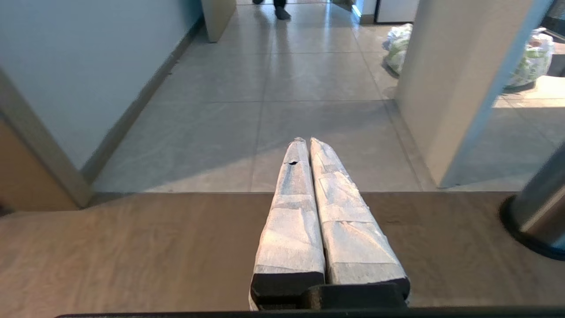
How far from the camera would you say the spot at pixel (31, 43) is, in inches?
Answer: 33.1in
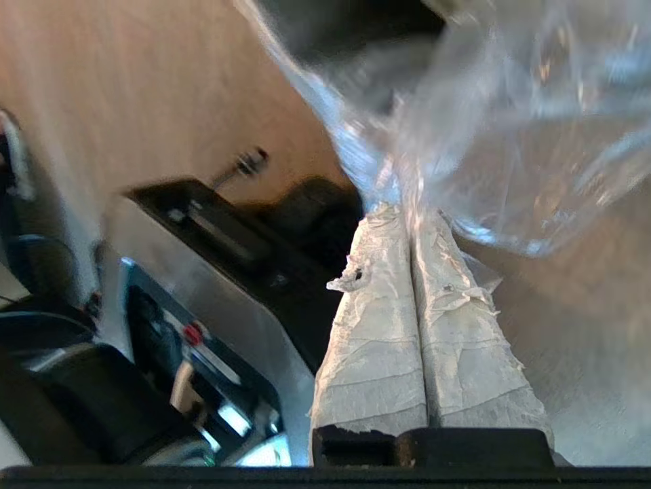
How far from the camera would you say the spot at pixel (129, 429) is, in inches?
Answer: 17.0in
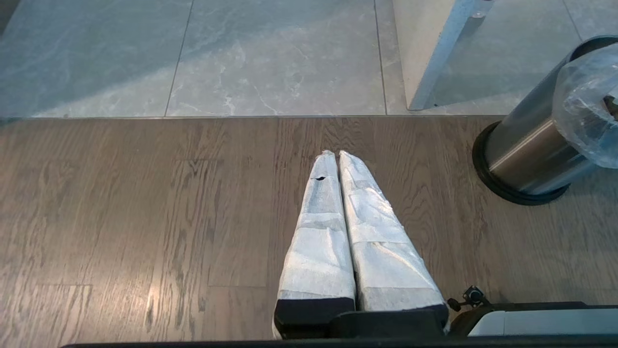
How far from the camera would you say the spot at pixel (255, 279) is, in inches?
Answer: 27.3in
